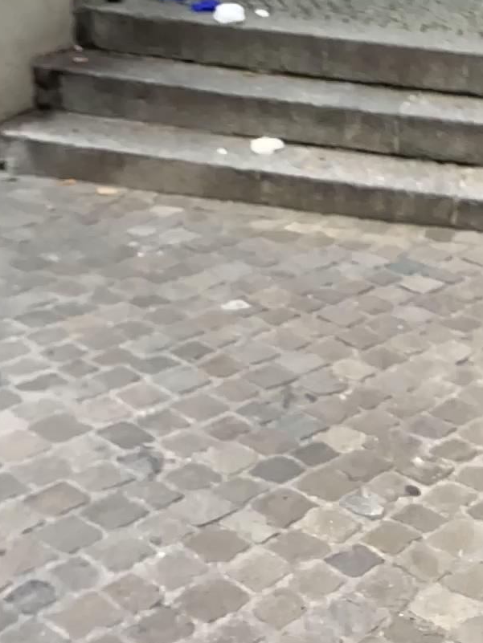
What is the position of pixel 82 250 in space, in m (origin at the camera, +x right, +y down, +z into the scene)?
(-0.42, -0.19, 3.46)

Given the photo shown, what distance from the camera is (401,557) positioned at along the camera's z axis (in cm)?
218

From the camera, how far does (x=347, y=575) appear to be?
2135 mm

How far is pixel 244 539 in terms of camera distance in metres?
2.23

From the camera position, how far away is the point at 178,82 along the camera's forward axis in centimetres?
428

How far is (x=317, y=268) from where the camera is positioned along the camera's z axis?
336cm

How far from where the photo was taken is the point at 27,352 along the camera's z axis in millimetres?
2885

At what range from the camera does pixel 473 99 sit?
161 inches

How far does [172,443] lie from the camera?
8.29 feet

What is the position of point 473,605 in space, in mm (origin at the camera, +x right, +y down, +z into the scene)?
(375, 460, 2055)

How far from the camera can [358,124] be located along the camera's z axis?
4109mm
